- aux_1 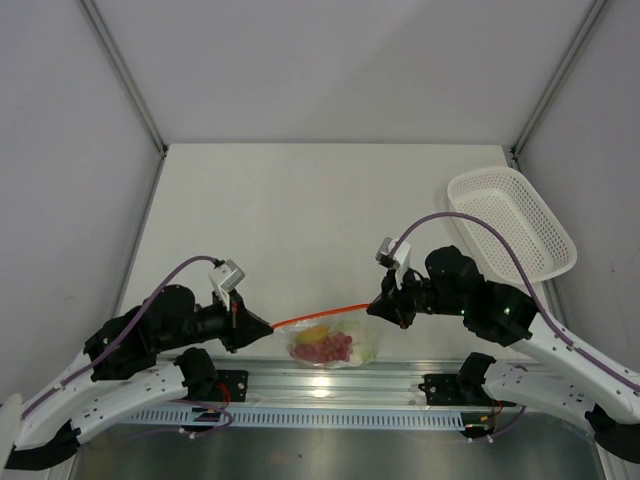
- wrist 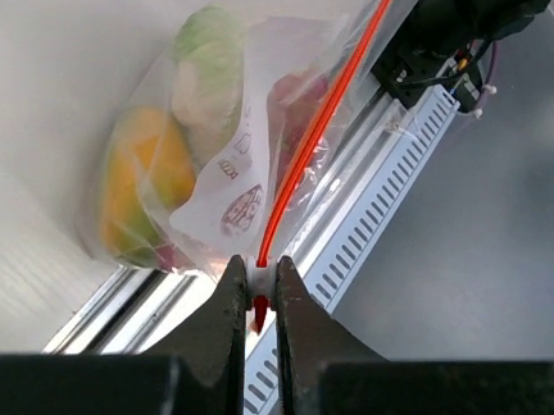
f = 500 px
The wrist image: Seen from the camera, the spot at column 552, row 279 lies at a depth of 587 mm.
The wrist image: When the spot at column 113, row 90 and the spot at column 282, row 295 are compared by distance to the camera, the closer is the spot at column 282, row 295.
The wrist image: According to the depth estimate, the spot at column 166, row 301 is 357 mm from the camera.
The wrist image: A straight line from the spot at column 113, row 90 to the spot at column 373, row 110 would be 250 mm long.
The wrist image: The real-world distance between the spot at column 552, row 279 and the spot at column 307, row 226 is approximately 343 mm.
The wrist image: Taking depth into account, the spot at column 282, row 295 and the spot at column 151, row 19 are 343 mm apart.
